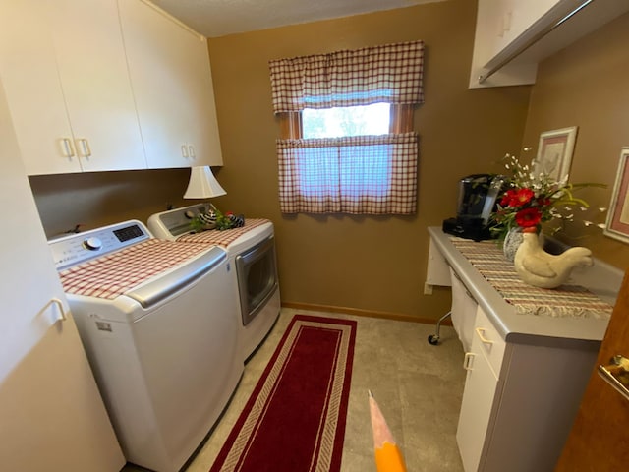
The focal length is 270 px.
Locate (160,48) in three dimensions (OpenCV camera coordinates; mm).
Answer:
(-985, -1199, 1697)

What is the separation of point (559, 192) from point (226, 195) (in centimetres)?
231

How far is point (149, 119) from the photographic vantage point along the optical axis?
163 cm

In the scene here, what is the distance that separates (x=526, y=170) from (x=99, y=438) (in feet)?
8.08

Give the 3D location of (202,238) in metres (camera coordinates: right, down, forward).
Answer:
(-0.74, 0.02, 1.76)

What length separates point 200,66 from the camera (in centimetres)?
208

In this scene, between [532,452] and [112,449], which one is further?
[112,449]

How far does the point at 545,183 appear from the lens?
1.13m

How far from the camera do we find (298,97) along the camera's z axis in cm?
205

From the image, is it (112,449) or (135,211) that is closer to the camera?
(112,449)

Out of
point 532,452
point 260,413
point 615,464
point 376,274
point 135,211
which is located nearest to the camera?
point 615,464

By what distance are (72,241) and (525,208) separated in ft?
6.98

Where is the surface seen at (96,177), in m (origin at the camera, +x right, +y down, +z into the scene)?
(-1.37, -0.37, 1.66)

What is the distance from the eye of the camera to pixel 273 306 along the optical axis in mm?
2303

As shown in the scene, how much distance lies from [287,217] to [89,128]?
143 centimetres

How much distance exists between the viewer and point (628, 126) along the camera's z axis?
103cm

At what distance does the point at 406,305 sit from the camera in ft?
7.73

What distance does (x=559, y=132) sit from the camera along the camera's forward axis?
4.62 ft

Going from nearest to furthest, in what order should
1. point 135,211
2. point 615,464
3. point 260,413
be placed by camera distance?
1. point 615,464
2. point 260,413
3. point 135,211

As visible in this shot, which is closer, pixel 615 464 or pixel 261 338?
pixel 615 464

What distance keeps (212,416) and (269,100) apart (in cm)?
221

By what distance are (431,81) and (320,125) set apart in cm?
84

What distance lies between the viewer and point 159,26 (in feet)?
5.51
